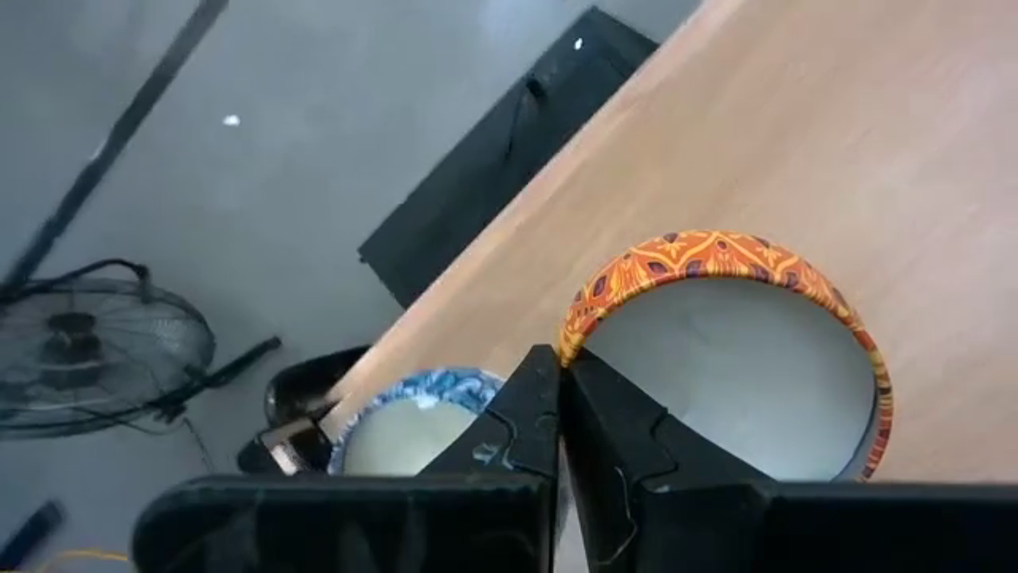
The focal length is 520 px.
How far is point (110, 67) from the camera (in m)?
1.509
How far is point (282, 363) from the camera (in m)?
1.343
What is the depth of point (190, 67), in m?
1.427
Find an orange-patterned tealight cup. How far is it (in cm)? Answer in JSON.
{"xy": [743, 344], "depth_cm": 10.5}
